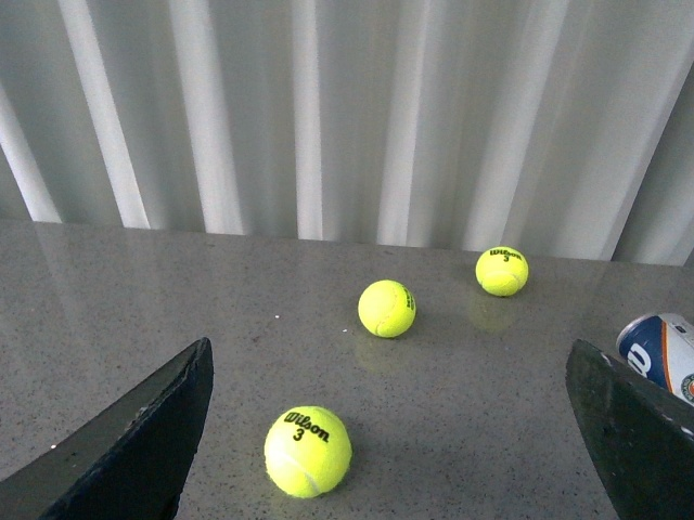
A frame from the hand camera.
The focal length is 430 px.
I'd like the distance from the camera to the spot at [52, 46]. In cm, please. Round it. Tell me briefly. In this image, the depth of the spot at [52, 46] is roughly 59 centimetres.
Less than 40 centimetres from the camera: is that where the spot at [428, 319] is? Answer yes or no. no
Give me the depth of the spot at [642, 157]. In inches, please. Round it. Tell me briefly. From where the picture was taken, the spot at [642, 157] is about 24 inches away.
